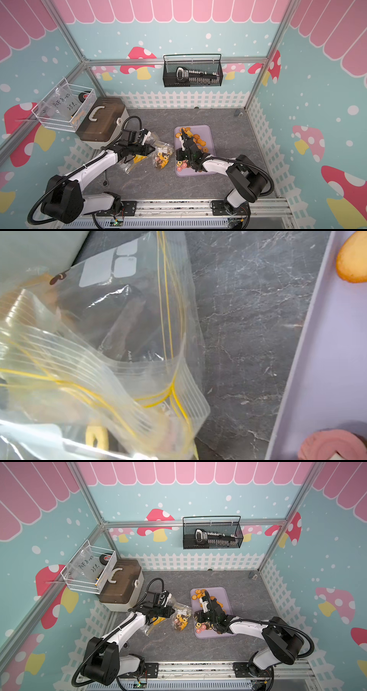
Input: Estimate the camera's range to point <121, 284>.
Output: 244 mm.
Input: Guess how far the lilac tray at pixel <358, 352> is from the lens.
Output: 152 mm.
Input: How far is point <247, 334> away from the lilac tray at pixel <358, 352>?
Output: 84 mm.
Input: Point <326, 428> — depth?
Output: 144 mm.
Input: Point <277, 240> and point <304, 349>: which of them is farther from the lens?
Output: Point <277, 240>.
